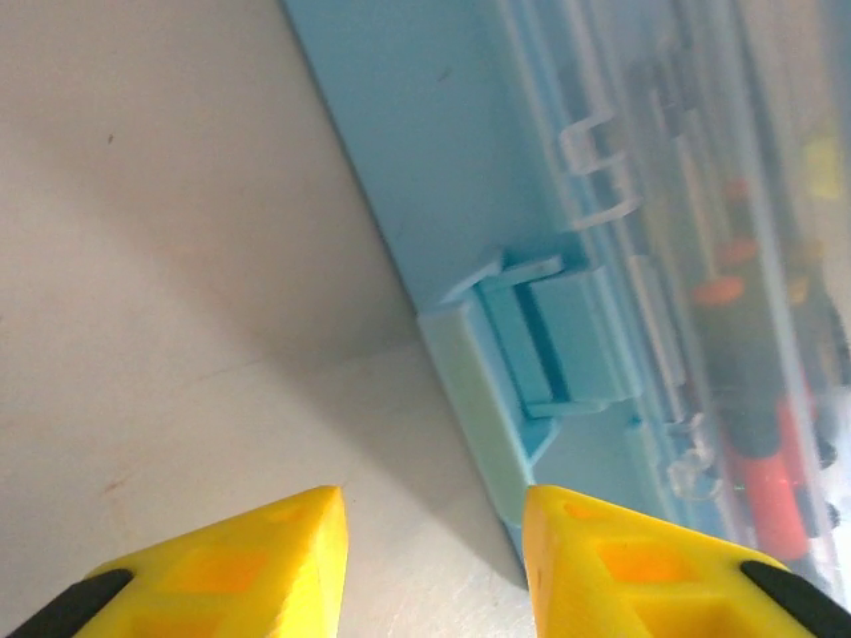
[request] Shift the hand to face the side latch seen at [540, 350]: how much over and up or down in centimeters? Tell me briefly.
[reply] 3 centimetres to the right and 1 centimetre up should do it.
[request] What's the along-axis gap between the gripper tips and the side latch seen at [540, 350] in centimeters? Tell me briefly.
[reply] Close to 4 centimetres.
